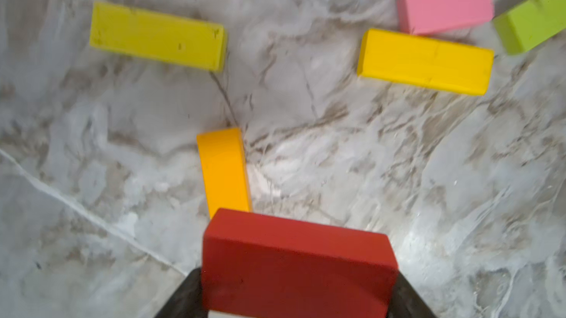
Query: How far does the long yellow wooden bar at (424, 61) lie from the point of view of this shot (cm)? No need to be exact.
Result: Roughly 19 centimeters from the viewpoint.
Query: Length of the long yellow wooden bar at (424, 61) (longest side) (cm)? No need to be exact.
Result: It measures roughly 10 centimeters.
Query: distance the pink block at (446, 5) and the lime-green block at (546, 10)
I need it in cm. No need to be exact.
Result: Somewhere around 8 centimeters.
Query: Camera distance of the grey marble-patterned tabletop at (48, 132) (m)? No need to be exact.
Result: The depth is 0.20 meters.
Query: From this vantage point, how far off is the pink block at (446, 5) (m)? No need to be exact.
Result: Its depth is about 0.19 meters.
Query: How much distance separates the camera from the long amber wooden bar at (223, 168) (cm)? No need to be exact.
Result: Approximately 19 centimeters.
